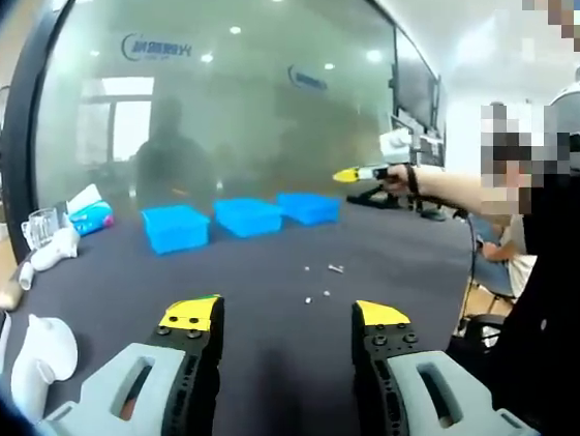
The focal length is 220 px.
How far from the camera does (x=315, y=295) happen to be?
0.275m

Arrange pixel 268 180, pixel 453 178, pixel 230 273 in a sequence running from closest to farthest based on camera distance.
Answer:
1. pixel 230 273
2. pixel 453 178
3. pixel 268 180

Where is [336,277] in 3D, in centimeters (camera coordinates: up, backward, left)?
(-9.1, -32.4, -7.1)

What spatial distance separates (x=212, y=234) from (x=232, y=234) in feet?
0.147

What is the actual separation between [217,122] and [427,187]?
2.066 feet

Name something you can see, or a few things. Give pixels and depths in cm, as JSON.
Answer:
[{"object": "dark matte table", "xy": [265, 311], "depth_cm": 23.9}]

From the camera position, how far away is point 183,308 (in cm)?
9.0

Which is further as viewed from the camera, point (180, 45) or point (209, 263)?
point (180, 45)

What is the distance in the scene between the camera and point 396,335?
72mm

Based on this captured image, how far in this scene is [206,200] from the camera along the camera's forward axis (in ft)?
2.248

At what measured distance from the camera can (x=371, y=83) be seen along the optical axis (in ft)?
3.604

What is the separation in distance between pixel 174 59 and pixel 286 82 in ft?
1.476

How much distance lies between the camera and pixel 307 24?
0.718 metres

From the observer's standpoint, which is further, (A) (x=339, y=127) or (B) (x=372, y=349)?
(A) (x=339, y=127)

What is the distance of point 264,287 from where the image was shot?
0.947 ft

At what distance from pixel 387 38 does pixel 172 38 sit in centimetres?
153.1

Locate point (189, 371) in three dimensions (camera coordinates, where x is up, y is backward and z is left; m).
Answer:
(-0.051, -0.054, 0.033)

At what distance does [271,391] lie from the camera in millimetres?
133
